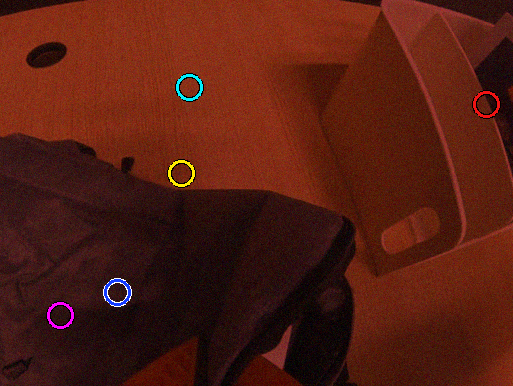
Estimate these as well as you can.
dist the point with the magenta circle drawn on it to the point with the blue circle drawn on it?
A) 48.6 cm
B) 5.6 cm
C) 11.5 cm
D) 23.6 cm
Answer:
B
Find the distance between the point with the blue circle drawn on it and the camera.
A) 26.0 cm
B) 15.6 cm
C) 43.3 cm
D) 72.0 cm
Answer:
A
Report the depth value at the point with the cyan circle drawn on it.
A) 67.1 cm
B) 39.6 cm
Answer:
B
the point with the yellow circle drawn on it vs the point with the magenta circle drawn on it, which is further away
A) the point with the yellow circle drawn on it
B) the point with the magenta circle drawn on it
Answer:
A
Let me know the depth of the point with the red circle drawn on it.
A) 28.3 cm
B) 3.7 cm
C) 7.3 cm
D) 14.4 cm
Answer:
A
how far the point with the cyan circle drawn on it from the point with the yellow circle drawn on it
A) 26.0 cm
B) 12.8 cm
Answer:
B
